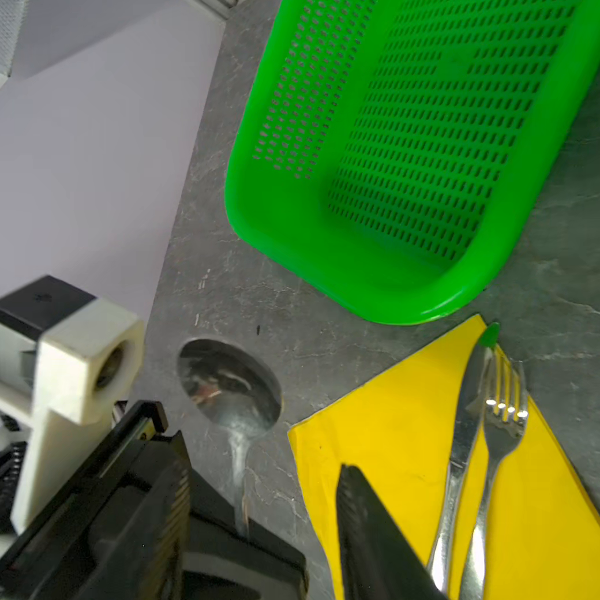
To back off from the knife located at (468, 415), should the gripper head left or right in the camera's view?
Left

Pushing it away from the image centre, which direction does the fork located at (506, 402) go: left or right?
Right

